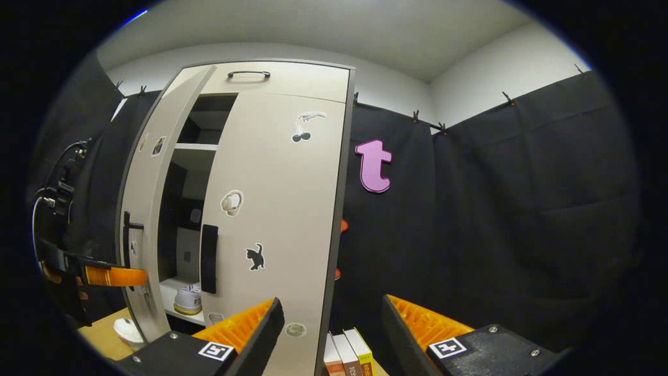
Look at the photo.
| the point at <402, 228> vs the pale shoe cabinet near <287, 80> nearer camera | the pale shoe cabinet near <287, 80> |
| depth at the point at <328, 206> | 11.0 inches |
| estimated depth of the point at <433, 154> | 39.9 inches |
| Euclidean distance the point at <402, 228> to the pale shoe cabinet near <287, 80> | 30.9 inches |
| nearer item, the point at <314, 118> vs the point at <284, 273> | the point at <284, 273> |
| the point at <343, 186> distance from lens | 11.5 inches |
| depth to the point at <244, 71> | 12.9 inches |
